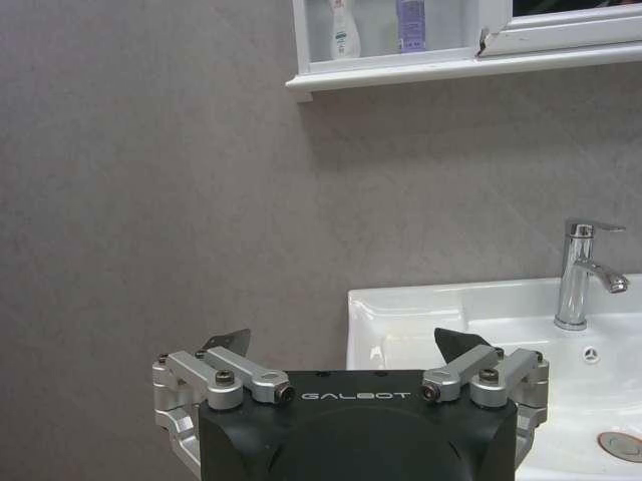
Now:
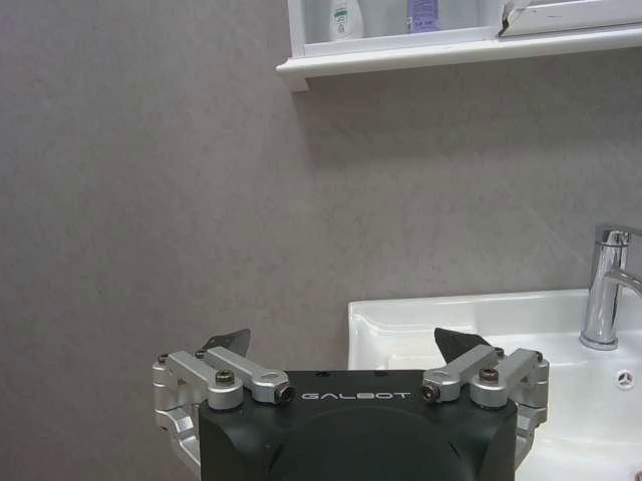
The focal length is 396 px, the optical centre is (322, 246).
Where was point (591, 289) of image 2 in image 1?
[562, 277]
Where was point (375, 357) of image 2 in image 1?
[372, 338]
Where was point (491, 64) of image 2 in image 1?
[473, 78]
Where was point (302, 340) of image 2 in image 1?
[307, 325]
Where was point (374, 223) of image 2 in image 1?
[371, 220]
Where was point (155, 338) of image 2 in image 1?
[173, 325]
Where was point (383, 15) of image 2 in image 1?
[378, 35]
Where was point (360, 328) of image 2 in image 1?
[358, 312]
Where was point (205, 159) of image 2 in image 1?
[219, 163]
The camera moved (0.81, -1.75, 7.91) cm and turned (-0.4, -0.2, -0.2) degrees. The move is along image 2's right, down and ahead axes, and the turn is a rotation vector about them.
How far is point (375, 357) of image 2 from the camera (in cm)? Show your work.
In image 1: (372, 338)
Lens distortion: small
Corrected for the turn = (372, 338) rotated by (0.4, 0.2, 0.2) degrees = (373, 335)
Disparity in y = 335 − 357 = -22 px
Pixels from centre = 335 − 246 = 89 px
Depth = (focal length × move down − pixels from centre × move ahead) / disparity = (396 × (-1.75) − 89 × 7.91) / (-22) = (-693 − 703.99) / (-22) = -1396.99 / (-22) = 63.5 cm
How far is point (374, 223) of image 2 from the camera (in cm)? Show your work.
In image 1: (371, 220)
Lens distortion: small
Corrected for the turn = (371, 220) rotated by (0.4, 0.2, 0.2) degrees = (373, 217)
Disparity in y = 217 − 223 = -6 px, too small to triangulate
Estimated depth ≈ 68.0 cm
